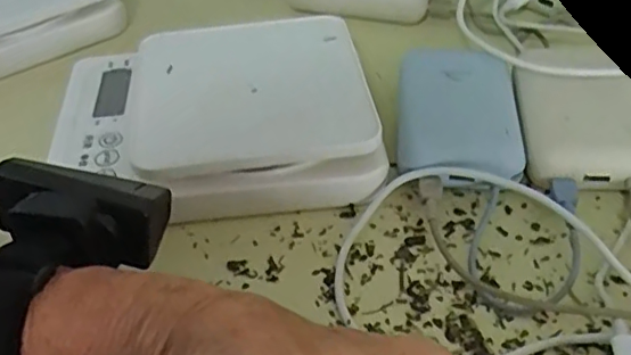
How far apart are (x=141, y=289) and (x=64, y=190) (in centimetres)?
6.4

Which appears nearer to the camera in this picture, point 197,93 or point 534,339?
point 534,339

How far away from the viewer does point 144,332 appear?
0.22 m

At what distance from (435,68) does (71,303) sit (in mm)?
244

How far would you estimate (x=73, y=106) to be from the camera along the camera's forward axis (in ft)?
1.25

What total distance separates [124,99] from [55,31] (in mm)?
98

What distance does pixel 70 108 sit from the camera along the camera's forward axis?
380 millimetres

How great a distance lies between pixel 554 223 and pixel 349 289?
0.360ft

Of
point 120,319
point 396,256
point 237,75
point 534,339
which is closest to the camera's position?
point 120,319

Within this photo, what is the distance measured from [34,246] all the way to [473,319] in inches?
7.20

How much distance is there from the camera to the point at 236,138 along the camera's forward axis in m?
0.36

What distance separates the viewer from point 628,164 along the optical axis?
327 millimetres

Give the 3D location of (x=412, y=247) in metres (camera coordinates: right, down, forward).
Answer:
(0.047, 0.034, 0.320)

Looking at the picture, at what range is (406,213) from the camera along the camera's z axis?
0.34 m

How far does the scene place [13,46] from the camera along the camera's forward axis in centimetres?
43.4

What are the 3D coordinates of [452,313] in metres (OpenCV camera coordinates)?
(0.060, 0.060, 0.291)

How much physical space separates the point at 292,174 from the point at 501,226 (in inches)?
4.18

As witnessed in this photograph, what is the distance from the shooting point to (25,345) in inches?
9.19

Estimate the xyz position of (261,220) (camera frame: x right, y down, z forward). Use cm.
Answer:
(-2.7, 2.2, 33.5)

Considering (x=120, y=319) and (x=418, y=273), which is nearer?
(x=120, y=319)

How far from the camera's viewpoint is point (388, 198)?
1.111ft

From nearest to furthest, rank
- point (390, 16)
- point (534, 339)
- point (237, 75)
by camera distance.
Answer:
point (534, 339) < point (237, 75) < point (390, 16)

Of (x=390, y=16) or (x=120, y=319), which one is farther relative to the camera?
(x=390, y=16)
